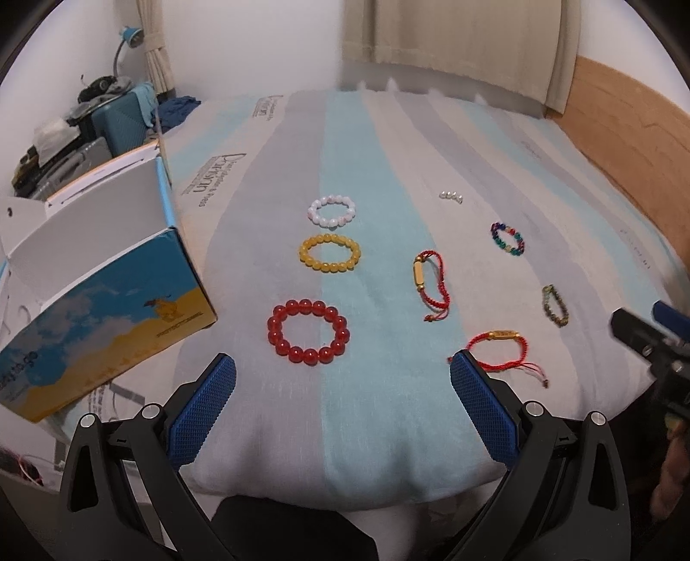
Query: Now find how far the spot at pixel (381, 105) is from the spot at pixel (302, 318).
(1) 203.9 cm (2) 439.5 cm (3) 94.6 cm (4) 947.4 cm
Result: 3
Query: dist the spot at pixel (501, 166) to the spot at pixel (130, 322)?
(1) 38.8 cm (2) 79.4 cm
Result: 2
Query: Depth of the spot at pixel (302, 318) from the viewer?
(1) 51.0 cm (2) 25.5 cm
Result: 2
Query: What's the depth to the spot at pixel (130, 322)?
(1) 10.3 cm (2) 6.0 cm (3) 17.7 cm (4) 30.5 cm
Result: 3
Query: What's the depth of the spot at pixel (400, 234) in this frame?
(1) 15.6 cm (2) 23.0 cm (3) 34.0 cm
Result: 3
